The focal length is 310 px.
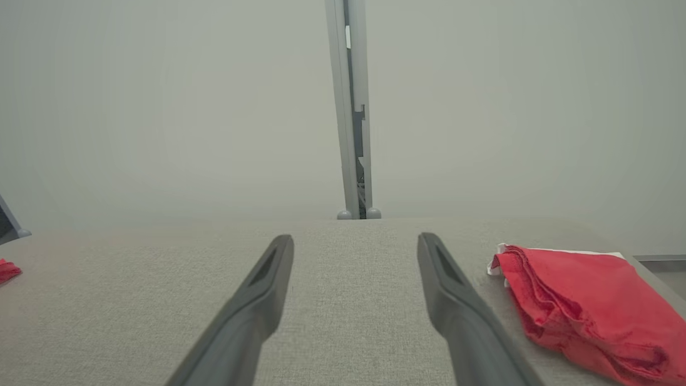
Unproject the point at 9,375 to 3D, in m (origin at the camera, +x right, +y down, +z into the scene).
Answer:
(-0.315, 0.170, 0.268)

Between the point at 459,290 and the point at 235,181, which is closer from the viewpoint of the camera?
the point at 459,290

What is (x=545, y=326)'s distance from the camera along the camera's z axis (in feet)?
0.732

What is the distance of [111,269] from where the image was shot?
1.365ft

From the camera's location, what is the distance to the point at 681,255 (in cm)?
77.1

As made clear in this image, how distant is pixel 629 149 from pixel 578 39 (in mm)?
289

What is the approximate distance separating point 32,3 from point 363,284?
906 millimetres

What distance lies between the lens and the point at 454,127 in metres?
0.709

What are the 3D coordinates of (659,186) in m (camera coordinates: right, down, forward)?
(0.768, -0.018, 0.706)

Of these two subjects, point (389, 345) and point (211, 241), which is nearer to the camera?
point (389, 345)

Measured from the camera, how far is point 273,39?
26.21 inches

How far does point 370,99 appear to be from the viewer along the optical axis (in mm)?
706

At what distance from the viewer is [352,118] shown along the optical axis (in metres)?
0.731

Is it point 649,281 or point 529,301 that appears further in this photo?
point 649,281

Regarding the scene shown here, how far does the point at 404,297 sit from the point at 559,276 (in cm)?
14.5

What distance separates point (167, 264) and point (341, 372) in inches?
11.59

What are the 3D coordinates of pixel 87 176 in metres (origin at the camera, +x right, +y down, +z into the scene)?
(-0.674, -0.043, 0.821)

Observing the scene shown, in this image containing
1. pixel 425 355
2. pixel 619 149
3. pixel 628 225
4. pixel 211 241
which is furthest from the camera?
pixel 628 225

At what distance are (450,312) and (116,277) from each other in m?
0.460

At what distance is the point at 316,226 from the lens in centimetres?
50.0

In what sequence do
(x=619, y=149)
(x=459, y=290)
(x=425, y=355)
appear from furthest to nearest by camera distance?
(x=619, y=149) > (x=425, y=355) > (x=459, y=290)

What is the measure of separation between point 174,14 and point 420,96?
21.12 inches

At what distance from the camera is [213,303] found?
0.333 m
